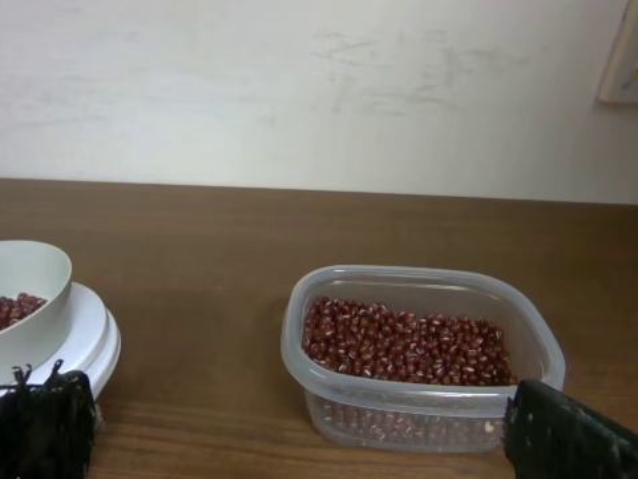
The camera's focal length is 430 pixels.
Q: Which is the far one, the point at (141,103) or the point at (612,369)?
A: point at (141,103)
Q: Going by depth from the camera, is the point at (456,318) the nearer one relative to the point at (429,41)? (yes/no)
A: yes
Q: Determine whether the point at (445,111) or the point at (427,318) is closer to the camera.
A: point at (427,318)
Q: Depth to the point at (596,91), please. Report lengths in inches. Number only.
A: 21.5
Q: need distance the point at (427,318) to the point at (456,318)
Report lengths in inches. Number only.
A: 0.8
